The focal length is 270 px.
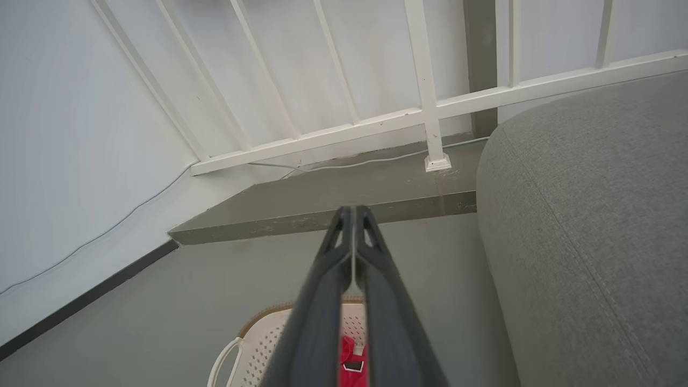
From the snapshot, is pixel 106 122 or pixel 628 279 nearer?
pixel 628 279

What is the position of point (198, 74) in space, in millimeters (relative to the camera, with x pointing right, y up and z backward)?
(-407, 332, -726)

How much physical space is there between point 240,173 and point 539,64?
108.4cm

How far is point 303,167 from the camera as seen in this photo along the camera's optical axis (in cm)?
109.3

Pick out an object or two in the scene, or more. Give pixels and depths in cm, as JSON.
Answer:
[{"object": "basket", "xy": [252, 343], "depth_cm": 46.2}]

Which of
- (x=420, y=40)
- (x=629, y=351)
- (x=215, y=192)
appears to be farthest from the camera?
(x=215, y=192)

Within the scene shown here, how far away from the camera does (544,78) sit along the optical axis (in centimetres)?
60.0

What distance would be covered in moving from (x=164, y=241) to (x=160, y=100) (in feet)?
1.741

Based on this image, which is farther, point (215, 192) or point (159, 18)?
point (215, 192)

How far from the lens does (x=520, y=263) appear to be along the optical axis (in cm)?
26.9

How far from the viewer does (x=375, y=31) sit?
811 millimetres

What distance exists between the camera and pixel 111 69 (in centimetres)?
74.1

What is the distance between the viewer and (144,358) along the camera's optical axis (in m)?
0.651

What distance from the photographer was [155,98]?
822mm

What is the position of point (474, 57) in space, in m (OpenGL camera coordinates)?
(0.377, 0.391, -0.747)

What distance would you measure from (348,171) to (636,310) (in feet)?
2.655

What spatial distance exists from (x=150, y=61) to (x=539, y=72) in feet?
3.847

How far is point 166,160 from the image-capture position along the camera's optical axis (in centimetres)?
90.8
